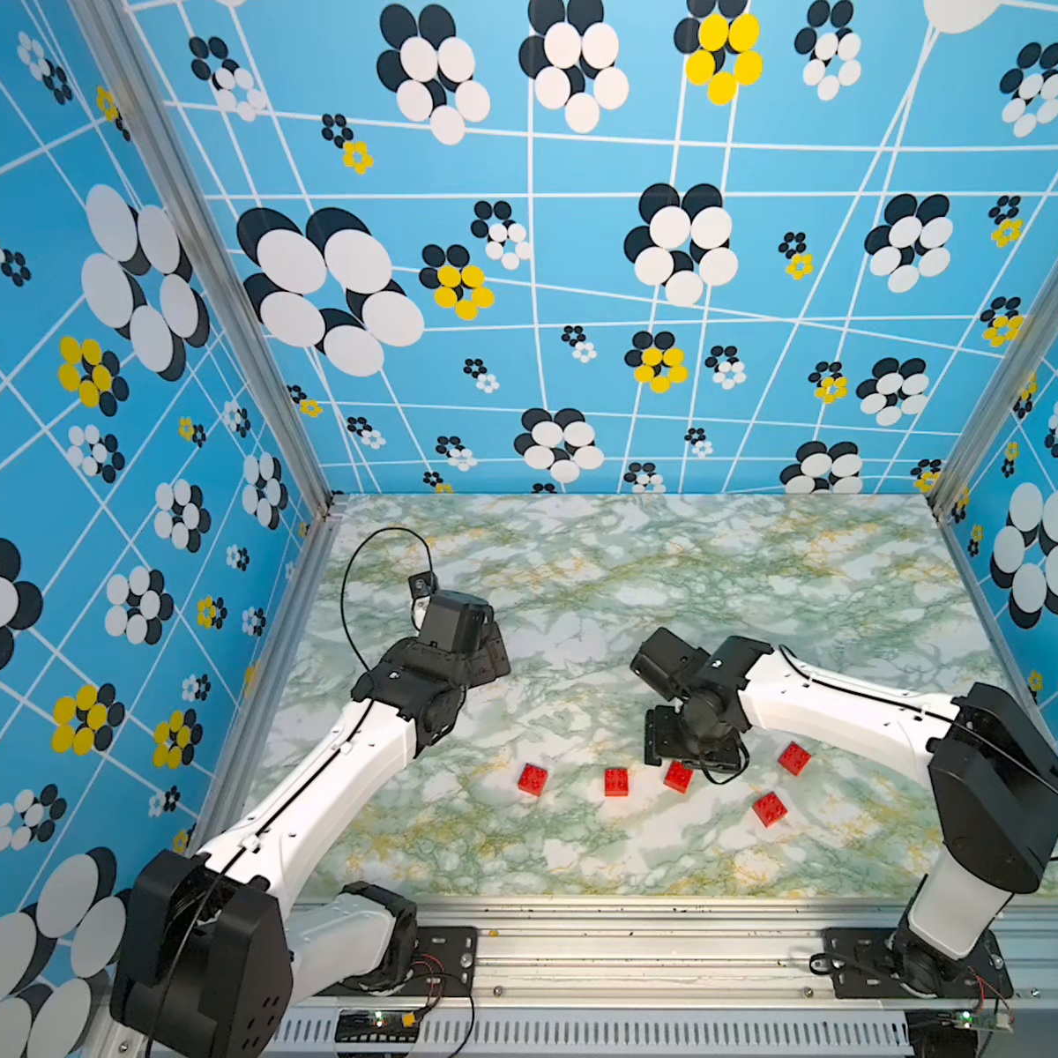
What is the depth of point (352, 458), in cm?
120.1
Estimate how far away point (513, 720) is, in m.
0.947
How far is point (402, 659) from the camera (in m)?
0.759
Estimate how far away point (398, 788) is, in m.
0.886
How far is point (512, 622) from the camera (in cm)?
105.6
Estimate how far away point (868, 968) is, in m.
0.741
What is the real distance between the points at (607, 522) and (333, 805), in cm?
78.9
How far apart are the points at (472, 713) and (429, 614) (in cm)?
36.1
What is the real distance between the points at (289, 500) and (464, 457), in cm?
31.9
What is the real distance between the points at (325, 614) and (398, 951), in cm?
56.7
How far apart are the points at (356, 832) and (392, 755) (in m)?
0.383
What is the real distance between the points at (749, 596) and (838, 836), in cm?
38.8
